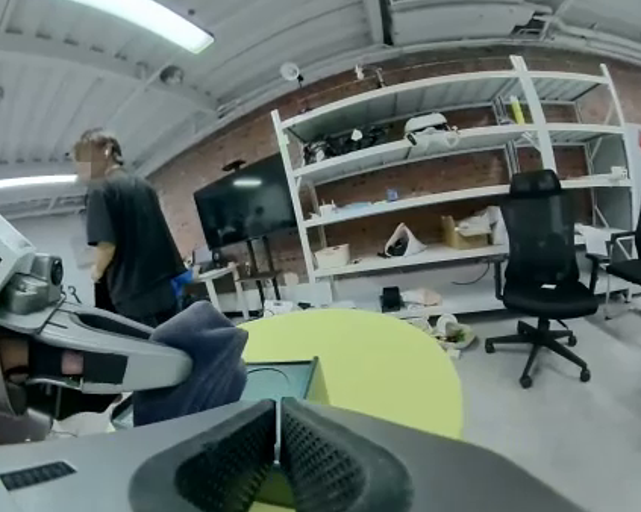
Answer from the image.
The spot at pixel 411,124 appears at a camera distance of 1.73 meters.
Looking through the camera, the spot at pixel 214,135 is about 2.75 meters away.
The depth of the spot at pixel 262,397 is 0.21 meters.
